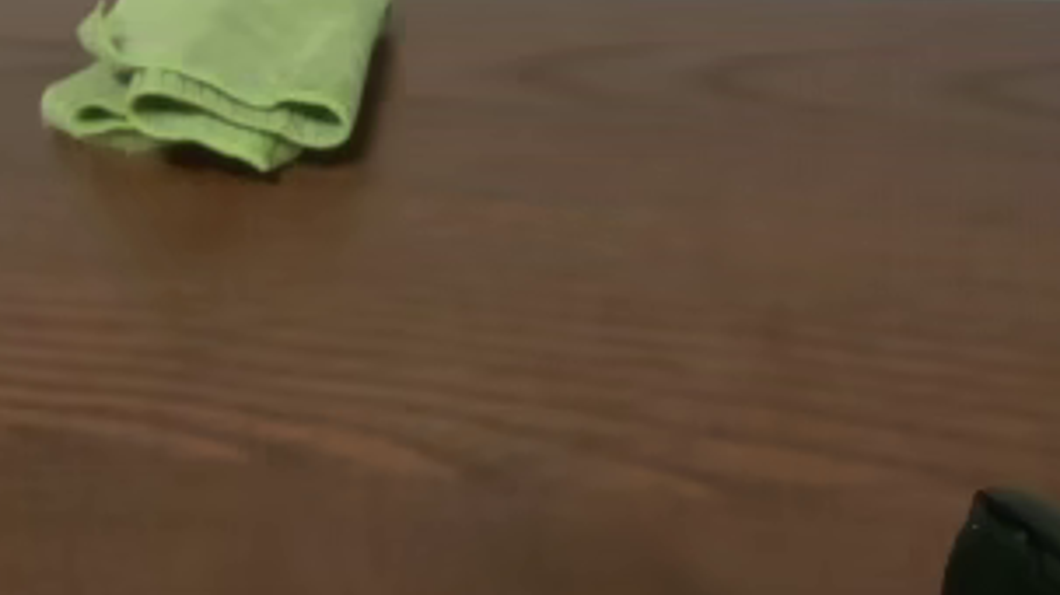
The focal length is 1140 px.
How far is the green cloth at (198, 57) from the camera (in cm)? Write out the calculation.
Real size ~ 12.5 cm
Edges: (81, 39), (361, 82)
Size in pixels = sqrt((361 - 81)**2 + (82 - 39)**2) = 283 px
Distance from the camera = focal length * real size / size in pixels = 1140 * 12.5 / 283 = 50.4 cm
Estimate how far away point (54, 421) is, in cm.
35.1
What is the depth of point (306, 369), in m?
0.368
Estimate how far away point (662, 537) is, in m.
0.303
